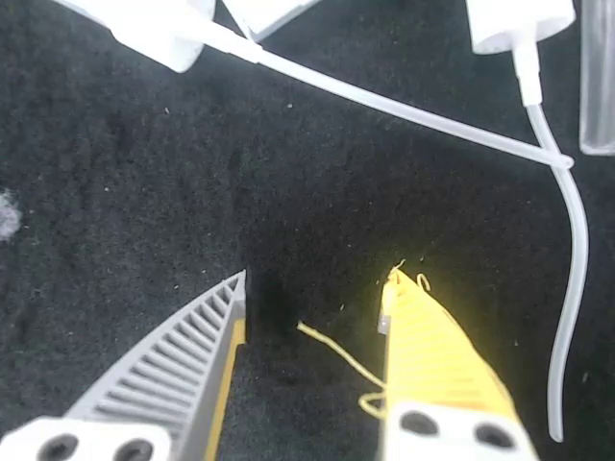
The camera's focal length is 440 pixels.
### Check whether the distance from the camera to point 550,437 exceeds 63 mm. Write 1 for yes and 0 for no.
1

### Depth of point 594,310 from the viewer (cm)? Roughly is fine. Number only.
13

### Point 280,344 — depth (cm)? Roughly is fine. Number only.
13

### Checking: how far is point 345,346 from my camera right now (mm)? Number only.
133

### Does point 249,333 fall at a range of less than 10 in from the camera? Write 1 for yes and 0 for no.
1

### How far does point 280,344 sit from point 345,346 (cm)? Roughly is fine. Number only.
2

